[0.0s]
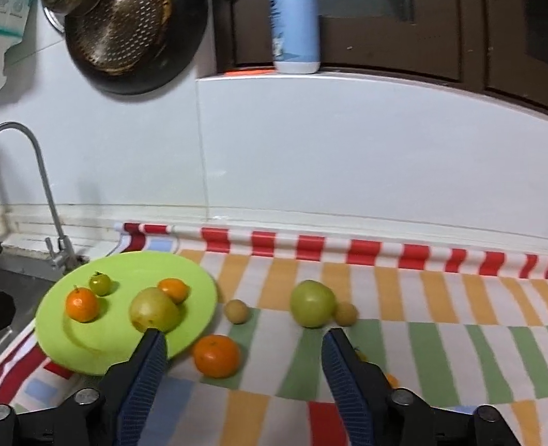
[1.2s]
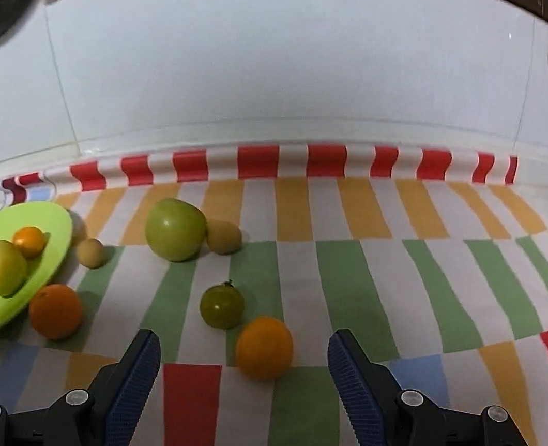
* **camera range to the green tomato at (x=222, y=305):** 0.18 metres
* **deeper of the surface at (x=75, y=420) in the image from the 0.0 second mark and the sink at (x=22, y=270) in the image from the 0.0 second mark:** the sink at (x=22, y=270) in the image from the 0.0 second mark
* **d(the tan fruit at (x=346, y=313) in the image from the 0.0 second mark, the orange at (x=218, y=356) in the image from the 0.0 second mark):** 0.14 metres
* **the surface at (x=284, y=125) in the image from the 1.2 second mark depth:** 0.34 metres
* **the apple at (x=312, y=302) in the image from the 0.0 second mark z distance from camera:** 0.31 metres
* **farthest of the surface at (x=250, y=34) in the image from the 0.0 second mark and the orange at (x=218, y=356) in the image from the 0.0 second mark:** the surface at (x=250, y=34) in the image from the 0.0 second mark
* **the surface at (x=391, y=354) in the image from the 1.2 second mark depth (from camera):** 0.18 metres
